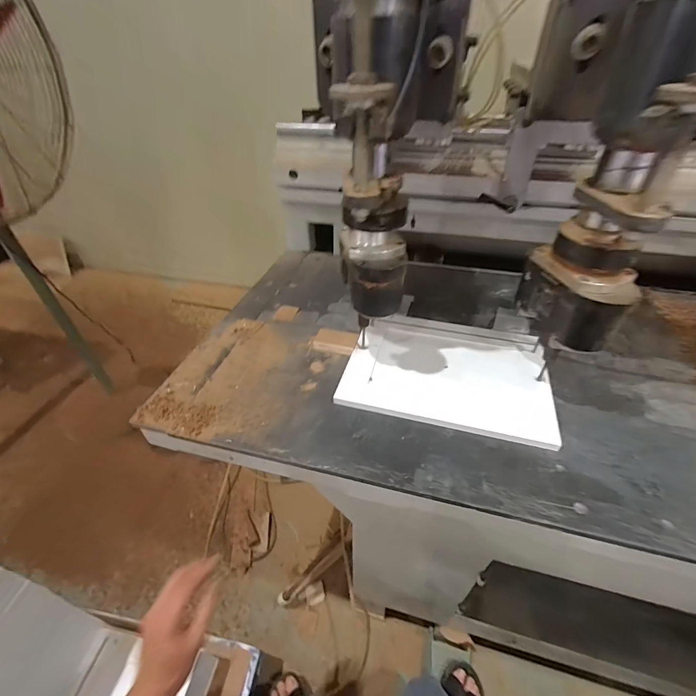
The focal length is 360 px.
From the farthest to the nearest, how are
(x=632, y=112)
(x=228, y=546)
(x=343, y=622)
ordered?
(x=228, y=546) → (x=343, y=622) → (x=632, y=112)

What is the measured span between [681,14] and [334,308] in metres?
0.530

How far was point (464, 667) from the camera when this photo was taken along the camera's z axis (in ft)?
2.598

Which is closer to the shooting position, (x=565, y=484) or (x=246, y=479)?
(x=565, y=484)

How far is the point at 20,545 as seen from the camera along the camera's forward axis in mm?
1044

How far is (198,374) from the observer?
1.791 ft

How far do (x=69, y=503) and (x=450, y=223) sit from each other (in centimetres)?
141.0

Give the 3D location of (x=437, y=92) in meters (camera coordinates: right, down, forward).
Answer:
(0.099, -0.283, 0.395)

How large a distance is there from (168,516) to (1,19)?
1313 mm

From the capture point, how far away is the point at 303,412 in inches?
19.14

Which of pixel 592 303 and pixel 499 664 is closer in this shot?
pixel 592 303

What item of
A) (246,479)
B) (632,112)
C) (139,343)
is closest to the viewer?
(632,112)

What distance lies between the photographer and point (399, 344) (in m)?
0.577

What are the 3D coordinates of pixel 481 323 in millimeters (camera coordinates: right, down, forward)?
(235, -44, 630)

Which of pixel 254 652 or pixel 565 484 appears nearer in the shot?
pixel 565 484

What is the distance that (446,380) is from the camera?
20.69 inches

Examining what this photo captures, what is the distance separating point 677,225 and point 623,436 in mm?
473

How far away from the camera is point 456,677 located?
77.6 cm

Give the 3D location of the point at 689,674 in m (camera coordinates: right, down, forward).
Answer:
(0.718, 0.686, 0.749)

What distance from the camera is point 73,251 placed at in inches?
78.82

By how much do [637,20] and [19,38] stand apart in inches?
48.38

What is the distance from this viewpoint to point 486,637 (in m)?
0.786

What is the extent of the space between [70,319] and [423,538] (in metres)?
1.333
